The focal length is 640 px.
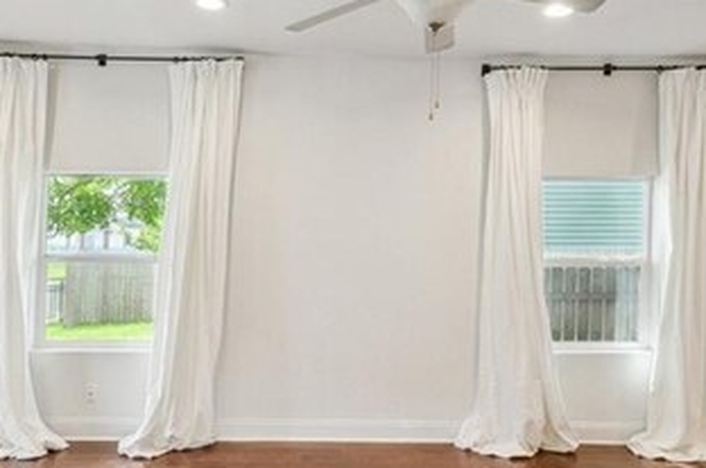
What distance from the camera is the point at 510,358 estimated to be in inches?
165

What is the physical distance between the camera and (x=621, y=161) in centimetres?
446

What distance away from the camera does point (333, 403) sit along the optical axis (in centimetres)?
437

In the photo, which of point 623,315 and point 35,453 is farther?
point 623,315

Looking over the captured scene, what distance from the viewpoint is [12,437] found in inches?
153

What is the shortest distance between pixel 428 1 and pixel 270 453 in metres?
2.95

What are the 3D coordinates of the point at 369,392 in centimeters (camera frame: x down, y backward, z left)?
(109, -438, -11)

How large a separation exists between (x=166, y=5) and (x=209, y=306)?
185 cm

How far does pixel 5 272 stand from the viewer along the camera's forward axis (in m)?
3.95

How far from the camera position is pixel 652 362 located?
14.3ft

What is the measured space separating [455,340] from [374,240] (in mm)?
884

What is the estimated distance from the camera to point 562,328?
179 inches

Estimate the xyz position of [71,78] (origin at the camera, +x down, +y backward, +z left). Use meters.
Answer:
(-1.04, -4.24, 1.89)

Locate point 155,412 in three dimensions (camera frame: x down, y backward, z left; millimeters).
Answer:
(1137, -3996, 1264)

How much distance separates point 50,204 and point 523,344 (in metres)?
3.33

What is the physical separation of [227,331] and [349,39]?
6.81 ft

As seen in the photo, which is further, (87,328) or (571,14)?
(87,328)

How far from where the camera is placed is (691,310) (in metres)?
4.24

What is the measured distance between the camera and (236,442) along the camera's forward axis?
426cm

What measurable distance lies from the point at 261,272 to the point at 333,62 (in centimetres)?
152
